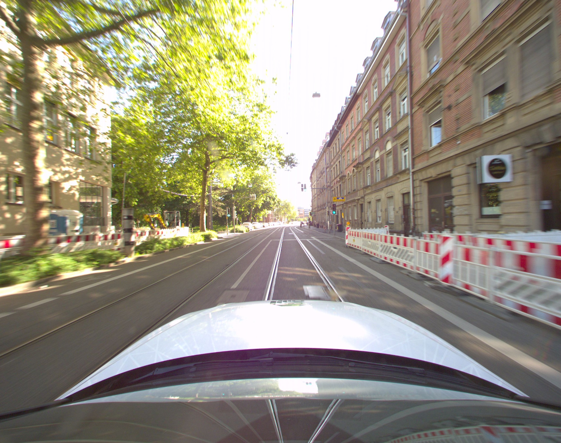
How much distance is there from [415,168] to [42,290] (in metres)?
15.8

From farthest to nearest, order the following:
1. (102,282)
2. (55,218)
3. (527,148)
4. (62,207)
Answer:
(62,207), (55,218), (527,148), (102,282)

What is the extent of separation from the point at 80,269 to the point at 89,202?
1593 centimetres

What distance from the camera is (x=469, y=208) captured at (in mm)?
8831

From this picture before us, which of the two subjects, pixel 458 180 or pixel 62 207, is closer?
pixel 458 180

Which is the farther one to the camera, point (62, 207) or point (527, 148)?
point (62, 207)

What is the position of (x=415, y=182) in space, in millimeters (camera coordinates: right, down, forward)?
(7669, -2190, 12265)

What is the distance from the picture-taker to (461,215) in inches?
363

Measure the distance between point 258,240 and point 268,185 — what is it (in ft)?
80.1

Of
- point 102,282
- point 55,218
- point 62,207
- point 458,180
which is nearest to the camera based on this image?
point 102,282

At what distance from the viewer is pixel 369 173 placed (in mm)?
19249

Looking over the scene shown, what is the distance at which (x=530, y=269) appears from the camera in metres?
3.06

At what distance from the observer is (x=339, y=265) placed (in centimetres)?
720

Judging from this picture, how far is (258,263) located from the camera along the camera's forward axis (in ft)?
26.1

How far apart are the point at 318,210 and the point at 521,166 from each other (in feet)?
137

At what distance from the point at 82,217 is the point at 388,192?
66.7 ft

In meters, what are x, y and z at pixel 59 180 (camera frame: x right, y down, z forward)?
(-13.93, -2.45, 13.01)

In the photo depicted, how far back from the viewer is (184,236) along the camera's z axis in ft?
51.8

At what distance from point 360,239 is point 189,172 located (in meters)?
10.6

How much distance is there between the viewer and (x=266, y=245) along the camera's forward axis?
1394 centimetres

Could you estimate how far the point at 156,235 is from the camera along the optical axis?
14.0 meters

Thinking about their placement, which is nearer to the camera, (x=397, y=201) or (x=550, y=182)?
(x=550, y=182)

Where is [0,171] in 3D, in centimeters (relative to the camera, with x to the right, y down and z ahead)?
(-1331, -227, 983)
